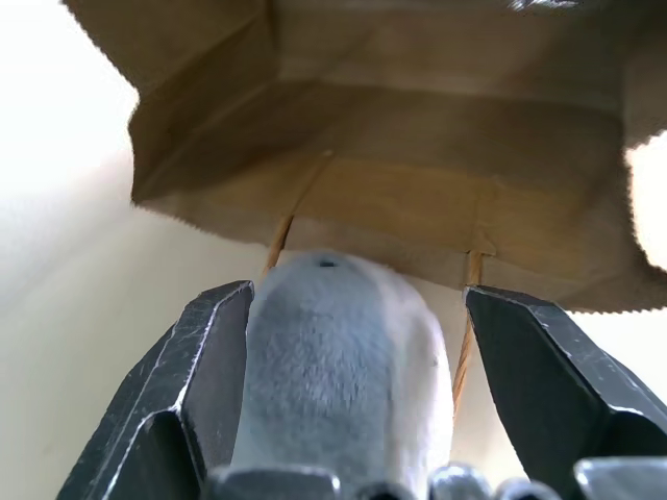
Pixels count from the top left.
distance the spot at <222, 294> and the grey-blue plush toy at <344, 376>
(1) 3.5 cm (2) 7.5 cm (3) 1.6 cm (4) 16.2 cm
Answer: 1
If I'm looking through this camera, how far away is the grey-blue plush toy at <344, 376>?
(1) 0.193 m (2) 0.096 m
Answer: 2
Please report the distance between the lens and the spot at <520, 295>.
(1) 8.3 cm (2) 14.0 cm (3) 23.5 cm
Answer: 1
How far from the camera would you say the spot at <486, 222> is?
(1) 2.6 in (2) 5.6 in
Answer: 2
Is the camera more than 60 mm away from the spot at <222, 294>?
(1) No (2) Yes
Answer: 2
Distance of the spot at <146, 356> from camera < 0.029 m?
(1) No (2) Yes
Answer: 1
